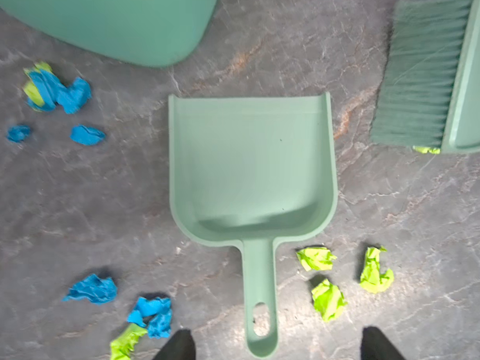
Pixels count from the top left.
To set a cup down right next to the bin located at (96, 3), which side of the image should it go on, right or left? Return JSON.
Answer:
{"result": "left"}
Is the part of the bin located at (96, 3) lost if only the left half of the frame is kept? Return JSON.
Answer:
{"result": "no"}
